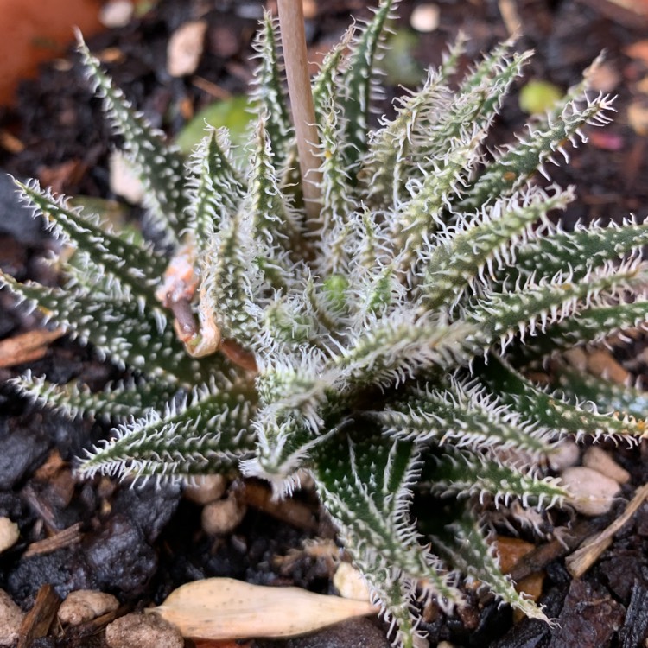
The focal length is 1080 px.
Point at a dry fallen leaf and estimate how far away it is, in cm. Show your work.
Position in the image: (252, 609)
Edges: (147, 611), (377, 611)
Apparent size = 377 - 147 = 230 px
Actual size ≈ 3.2 cm
Distance = focal length · actual size / apparent size = 1080 · 3.2 / 230 = 15.0 cm
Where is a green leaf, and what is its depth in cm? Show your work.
Position in the image: (143, 152)
Edges: (79, 34), (183, 228)
Apparent size = √((183 - 79)² + (228 - 34)²) = 220 px
Actual size ≈ 3.3 cm
Distance = focal length · actual size / apparent size = 1080 · 3.3 / 220 = 16.2 cm
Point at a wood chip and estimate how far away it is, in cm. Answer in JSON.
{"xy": [55, 542], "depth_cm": 15.9}
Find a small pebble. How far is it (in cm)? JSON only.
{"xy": [85, 606], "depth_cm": 15.1}
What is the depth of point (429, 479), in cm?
14.6
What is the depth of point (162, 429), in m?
0.14
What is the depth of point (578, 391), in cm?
14.9
